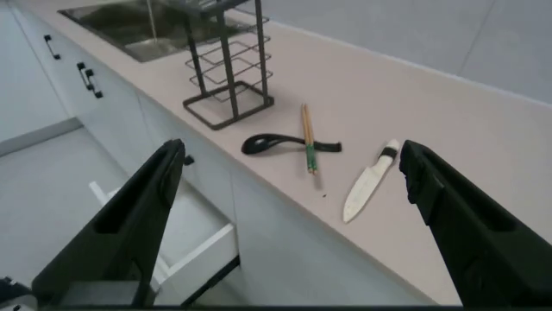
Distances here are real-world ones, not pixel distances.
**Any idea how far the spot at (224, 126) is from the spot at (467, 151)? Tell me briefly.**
I'd say 15.9 inches.

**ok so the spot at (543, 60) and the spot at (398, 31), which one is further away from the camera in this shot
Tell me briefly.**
The spot at (398, 31) is deeper.

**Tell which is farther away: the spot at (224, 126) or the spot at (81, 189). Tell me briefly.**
It would be the spot at (81, 189).

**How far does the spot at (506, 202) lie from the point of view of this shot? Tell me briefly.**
Estimated at 14.9 inches.

